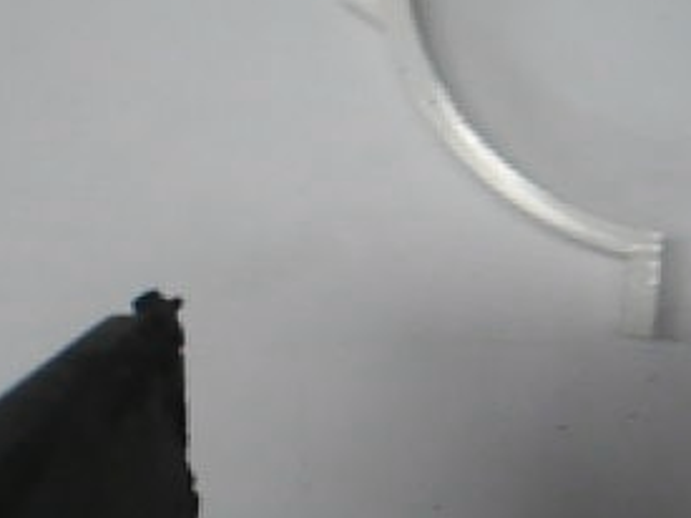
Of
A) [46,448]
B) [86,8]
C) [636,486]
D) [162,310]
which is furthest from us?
[86,8]

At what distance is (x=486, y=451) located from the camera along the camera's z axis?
0.254m

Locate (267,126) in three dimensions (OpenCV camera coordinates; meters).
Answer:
(-0.016, -0.028, 0.264)

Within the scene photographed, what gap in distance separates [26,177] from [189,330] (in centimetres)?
4.8

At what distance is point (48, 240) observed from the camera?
0.270 m

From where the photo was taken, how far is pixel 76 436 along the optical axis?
0.097 metres

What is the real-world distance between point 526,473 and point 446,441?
1.7cm

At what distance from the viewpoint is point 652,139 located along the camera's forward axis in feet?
0.822

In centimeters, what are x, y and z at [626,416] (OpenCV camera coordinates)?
(5.7, 3.2, 24.9)

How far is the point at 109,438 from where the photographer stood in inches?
4.00

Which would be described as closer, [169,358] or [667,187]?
[169,358]

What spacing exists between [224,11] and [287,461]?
95 mm

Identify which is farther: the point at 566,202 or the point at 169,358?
the point at 566,202

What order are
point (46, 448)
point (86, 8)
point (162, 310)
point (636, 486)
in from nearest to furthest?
1. point (46, 448)
2. point (162, 310)
3. point (636, 486)
4. point (86, 8)

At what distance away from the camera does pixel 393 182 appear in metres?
0.259

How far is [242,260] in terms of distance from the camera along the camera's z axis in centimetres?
26.3

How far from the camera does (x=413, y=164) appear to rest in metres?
0.259

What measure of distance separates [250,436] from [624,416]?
76 millimetres

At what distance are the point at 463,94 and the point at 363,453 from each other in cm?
7.6

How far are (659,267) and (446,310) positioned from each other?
4.5 cm

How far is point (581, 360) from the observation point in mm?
251

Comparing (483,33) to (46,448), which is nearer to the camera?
(46,448)

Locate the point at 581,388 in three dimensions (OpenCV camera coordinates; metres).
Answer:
(0.048, 0.026, 0.251)
